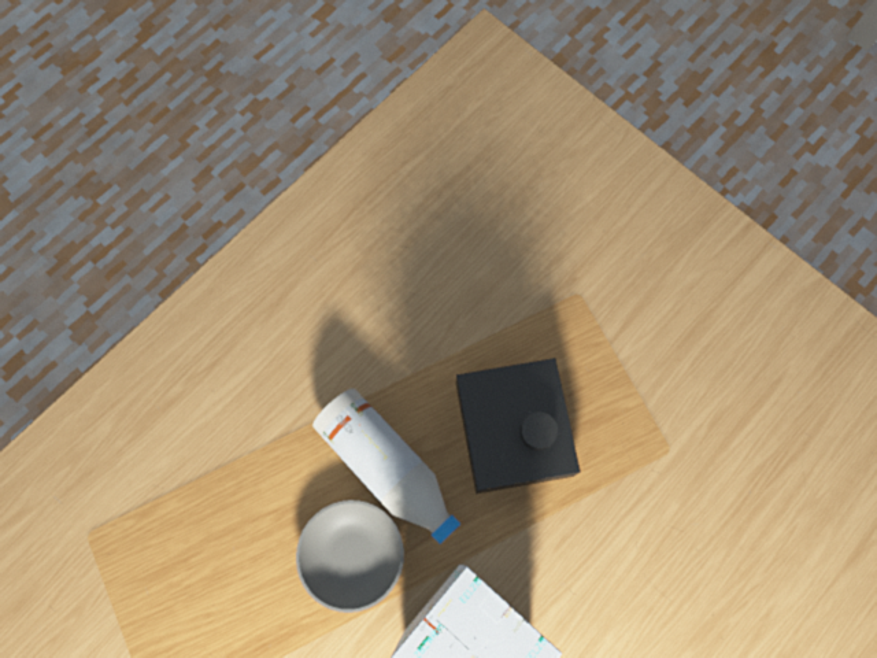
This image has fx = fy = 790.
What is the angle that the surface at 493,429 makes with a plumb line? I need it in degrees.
90

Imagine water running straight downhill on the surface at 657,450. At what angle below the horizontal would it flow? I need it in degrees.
1

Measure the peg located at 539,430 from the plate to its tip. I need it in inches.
0.8

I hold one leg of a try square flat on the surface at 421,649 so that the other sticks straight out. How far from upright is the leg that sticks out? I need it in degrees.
0

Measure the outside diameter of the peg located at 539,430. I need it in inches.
1.5

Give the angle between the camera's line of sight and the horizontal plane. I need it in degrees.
74

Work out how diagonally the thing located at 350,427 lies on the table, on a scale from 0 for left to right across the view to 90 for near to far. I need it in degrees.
47

